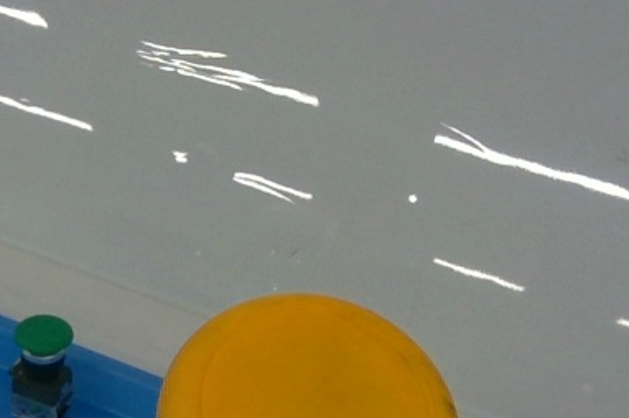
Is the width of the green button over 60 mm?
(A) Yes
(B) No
(B) No
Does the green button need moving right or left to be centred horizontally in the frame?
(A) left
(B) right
(B) right
